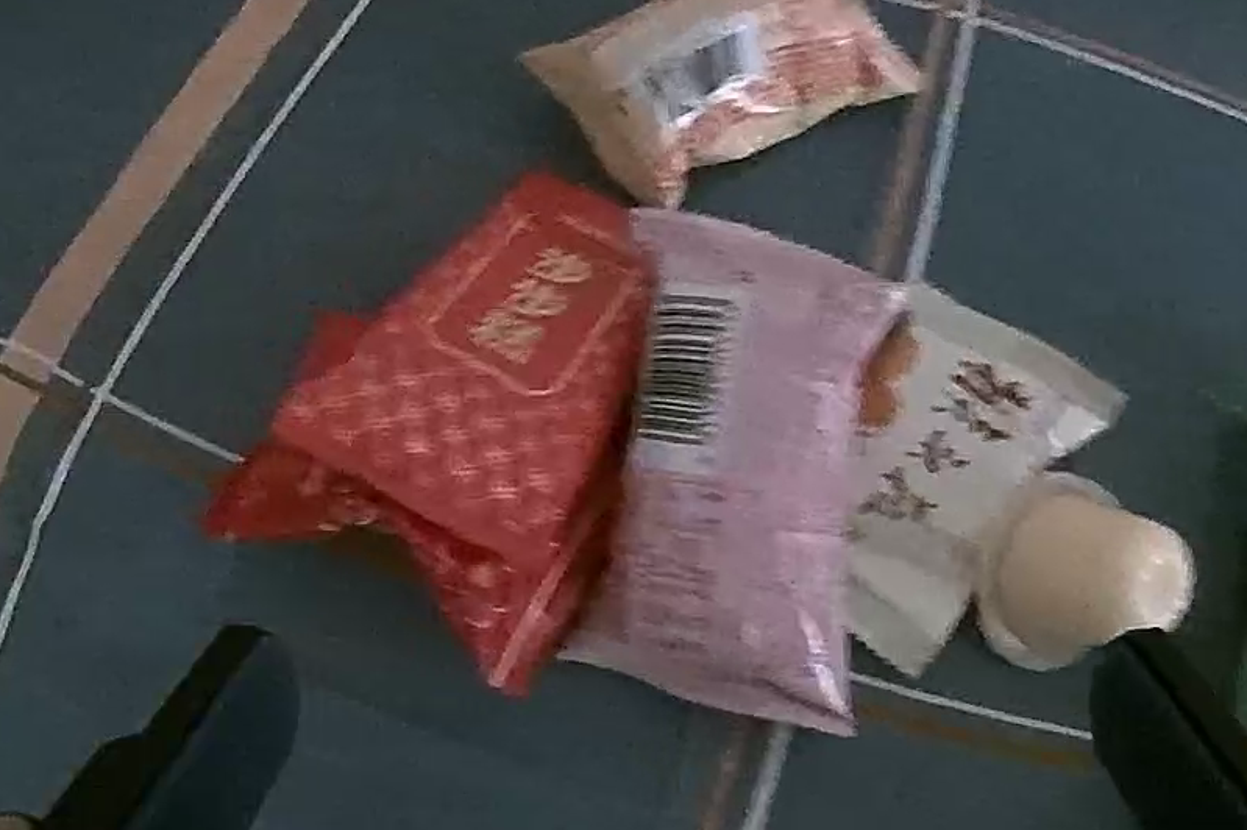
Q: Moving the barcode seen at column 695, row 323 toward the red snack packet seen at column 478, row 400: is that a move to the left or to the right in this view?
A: left
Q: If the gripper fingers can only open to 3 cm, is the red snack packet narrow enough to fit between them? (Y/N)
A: N
